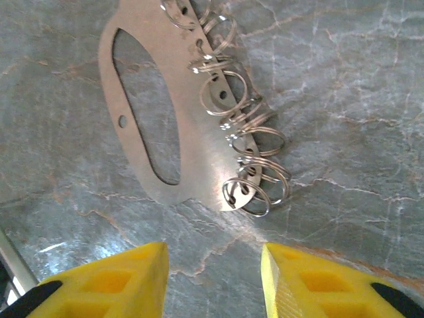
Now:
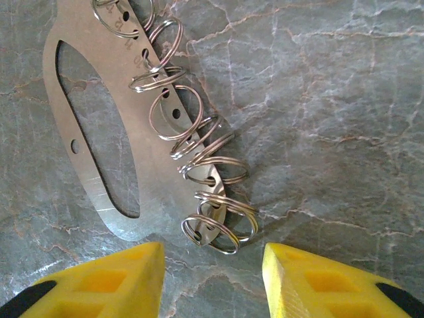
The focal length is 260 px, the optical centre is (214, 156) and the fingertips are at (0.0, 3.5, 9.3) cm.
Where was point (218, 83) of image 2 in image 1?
[262, 71]
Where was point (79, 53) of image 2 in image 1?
[136, 40]
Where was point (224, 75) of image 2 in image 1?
[268, 64]
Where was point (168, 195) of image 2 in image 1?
[208, 165]
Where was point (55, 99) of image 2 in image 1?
[107, 79]
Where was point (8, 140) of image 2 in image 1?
[55, 115]
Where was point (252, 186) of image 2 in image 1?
[284, 158]
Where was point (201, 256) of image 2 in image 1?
[232, 219]
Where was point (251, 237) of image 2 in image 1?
[280, 201]
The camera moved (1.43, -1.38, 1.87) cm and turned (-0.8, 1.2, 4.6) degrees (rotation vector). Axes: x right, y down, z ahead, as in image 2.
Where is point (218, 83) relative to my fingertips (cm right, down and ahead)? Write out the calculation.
In image 1: (262, 71)
Lens distortion: small
With the camera's turn undone = (262, 71) rotated by (0.8, -1.2, -4.6) degrees = (249, 64)
Shift in x = 249 − 218 = 31 px
Pixels from centre = 249 − 214 = 35 px
Depth = (focal length × move right − pixels from centre × move ahead) / shift = (260 × 1.43 − 35 × 1.87) / 31 = (371.8 − 65.45) / 31 = 306.35 / 31 = 9.9 cm
Right of the camera = (x − centre x) × depth / focal length = (218 − 214) × 9.9 / 260 = 0.2 cm
Down from the camera = (y − centre y) × depth / focal length = (83 − 156) × 9.9 / 260 = -2.8 cm
From the fingertips = (right, down, depth) − fingertips = (0.2, -2.8, 9.9) − (0.0, 3.5, 9.3) = (0.2, -6.3, 0.6) cm
Would the fingertips close on that exact spot? no
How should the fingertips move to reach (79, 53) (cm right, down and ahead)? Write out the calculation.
In image 1: (136, 40)
Lens distortion: small
With the camera's turn undone = (136, 40) rotated by (0.8, -1.2, -4.6) degrees = (120, 42)
Shift in x = 120 − 79 = 41 px
Pixels from centre = 120 − 214 = -94 px
Depth = (focal length × move right − pixels from centre × move ahead) / shift = (260 × 1.43 − (-94) × 1.87) / 41 = (371.8 − (-175.78)) / 41 = 547.58 / 41 = 13.4 cm
Right of the camera = (x − centre x) × depth / focal length = (79 − 214) × 13.4 / 260 = -7.0 cm
Down from the camera = (y − centre y) × depth / focal length = (53 − 156) × 13.4 / 260 = -5.3 cm
From the fingertips = (right, down, depth) − fingertips = (-7.0, -5.3, 13.4) − (0.0, 3.5, 9.3) = (-7.0, -8.8, 4.1) cm
Would the fingertips close on that exact spot? no
